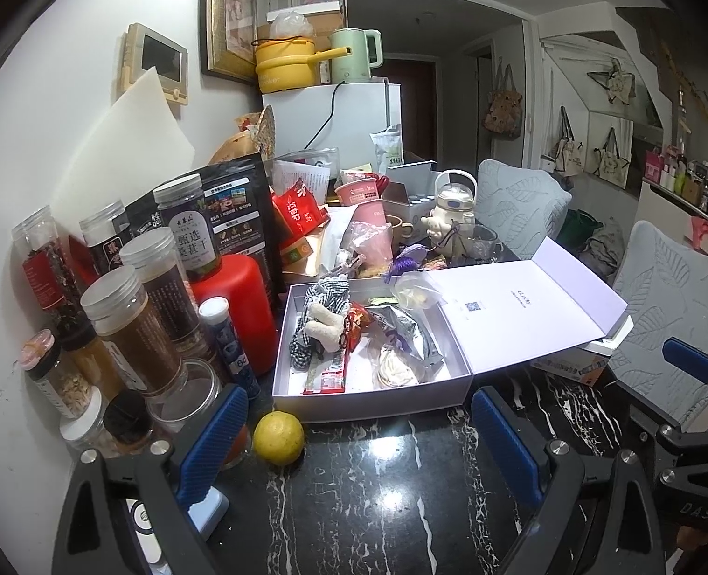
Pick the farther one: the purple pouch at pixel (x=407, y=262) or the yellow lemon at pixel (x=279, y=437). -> purple pouch
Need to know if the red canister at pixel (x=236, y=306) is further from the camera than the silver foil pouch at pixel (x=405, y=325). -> No.
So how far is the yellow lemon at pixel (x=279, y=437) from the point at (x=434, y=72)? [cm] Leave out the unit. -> 422.4
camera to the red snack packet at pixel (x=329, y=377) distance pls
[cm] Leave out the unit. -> 34.4
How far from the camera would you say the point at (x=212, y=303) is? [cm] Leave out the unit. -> 27.6
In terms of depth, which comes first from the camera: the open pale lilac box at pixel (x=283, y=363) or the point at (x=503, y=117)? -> open pale lilac box at pixel (x=283, y=363)
